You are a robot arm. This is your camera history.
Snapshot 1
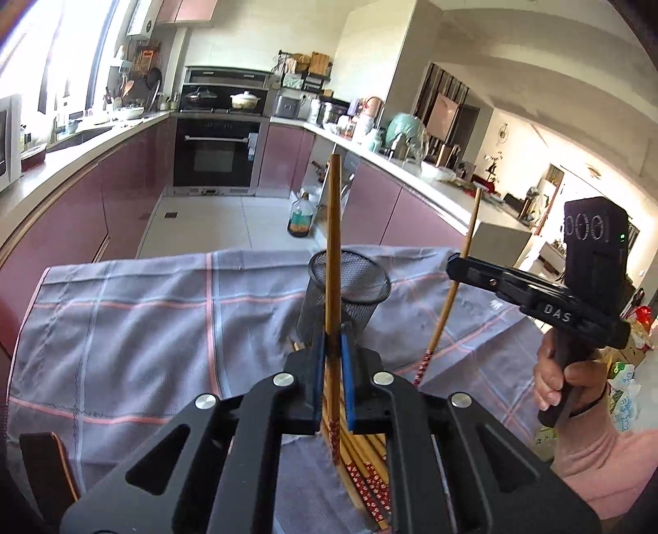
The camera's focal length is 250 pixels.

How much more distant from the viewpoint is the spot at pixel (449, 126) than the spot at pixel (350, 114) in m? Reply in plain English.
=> It's 1.5 meters deeper.
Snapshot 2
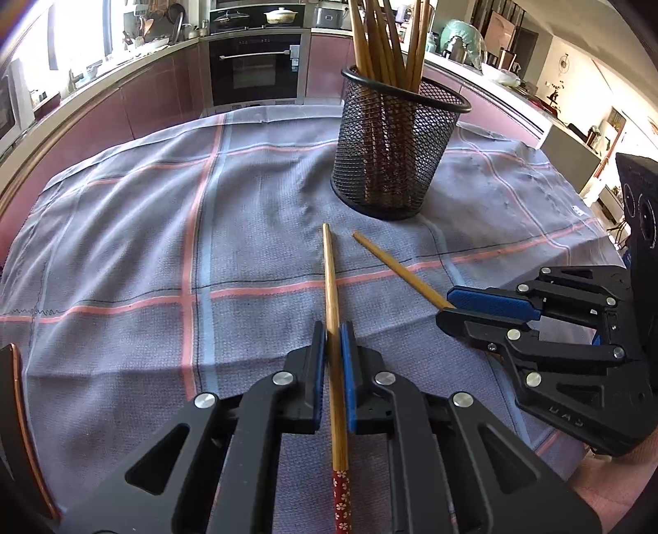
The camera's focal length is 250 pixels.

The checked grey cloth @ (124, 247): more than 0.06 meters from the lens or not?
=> Yep
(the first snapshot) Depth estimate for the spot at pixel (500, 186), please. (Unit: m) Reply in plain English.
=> Looks like 4.0 meters.
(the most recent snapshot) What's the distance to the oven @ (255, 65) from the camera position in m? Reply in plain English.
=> That's 1.5 meters.
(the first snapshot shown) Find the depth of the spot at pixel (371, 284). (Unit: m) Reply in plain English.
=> Around 0.3 meters.
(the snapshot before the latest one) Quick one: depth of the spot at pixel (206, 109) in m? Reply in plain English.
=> Somewhere near 1.7 meters.
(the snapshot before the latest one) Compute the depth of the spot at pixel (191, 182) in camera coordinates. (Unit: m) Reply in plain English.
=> 2.0 meters.
